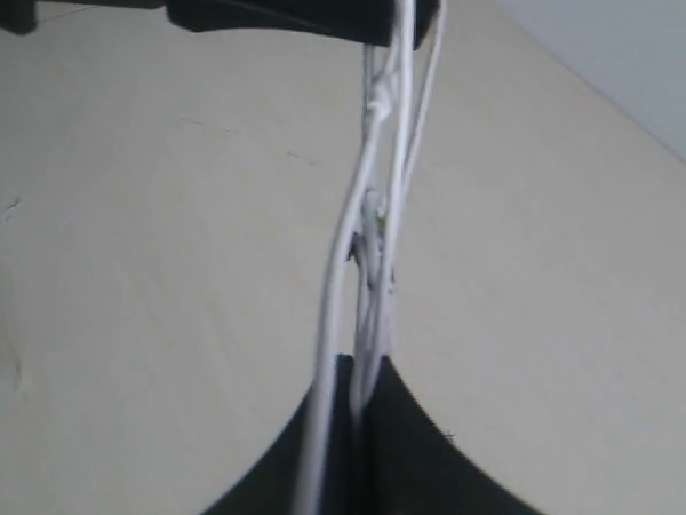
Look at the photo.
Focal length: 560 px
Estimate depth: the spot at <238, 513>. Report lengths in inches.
2.6 in
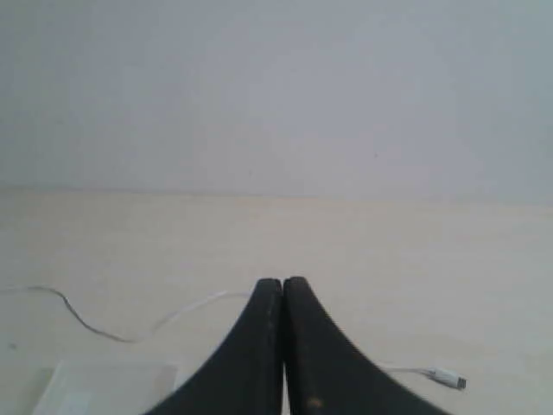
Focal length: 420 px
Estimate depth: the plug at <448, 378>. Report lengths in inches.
15.2 in
